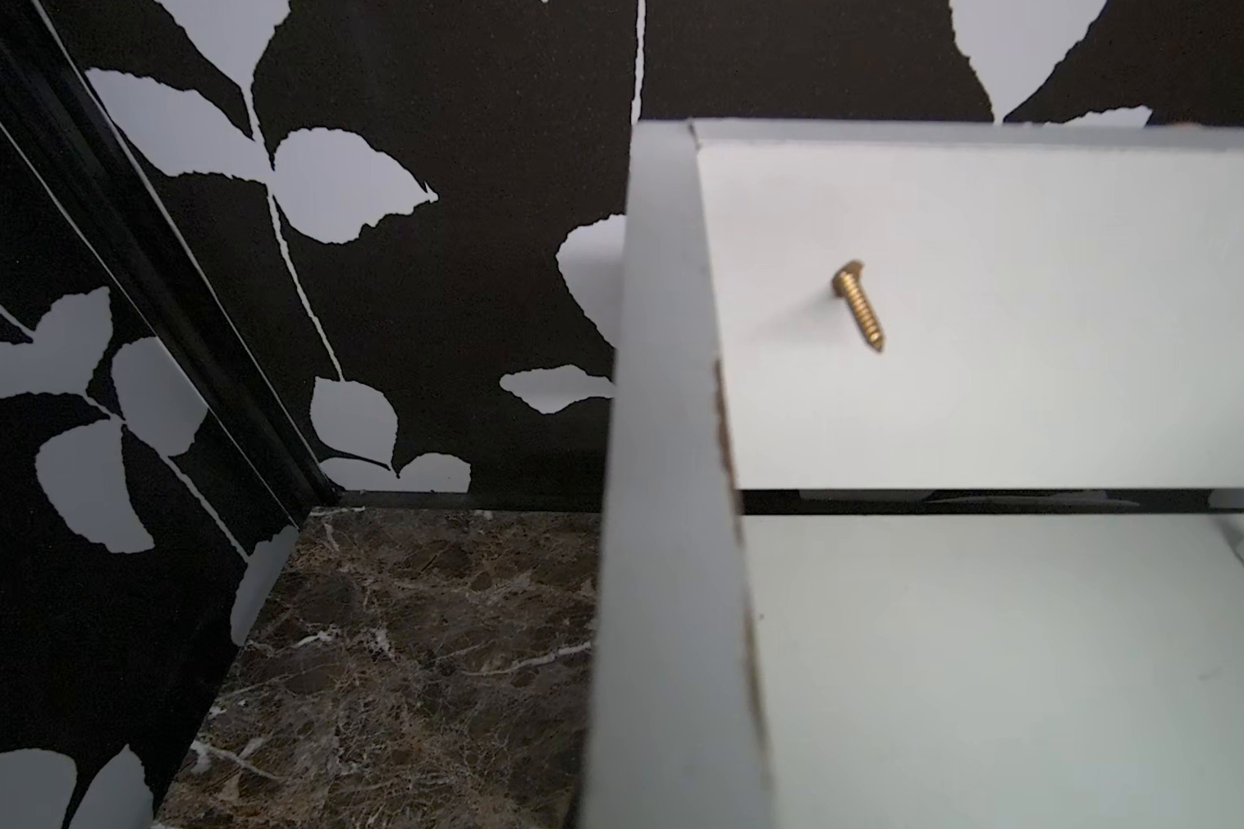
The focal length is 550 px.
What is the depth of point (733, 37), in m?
0.279
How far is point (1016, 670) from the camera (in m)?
0.142
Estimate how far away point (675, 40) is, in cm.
28.0
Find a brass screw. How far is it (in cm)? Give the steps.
Position in the image: (847, 281)
Endpoints: (844, 265), (867, 341)
Apparent size = √((867 - 844)² + (341 - 265)²) = 79 px
Physical size ≈ 1.5 cm
Distance from the camera = focal length × physical size / apparent size = 550 × 1.5 / 79 = 10.4 cm
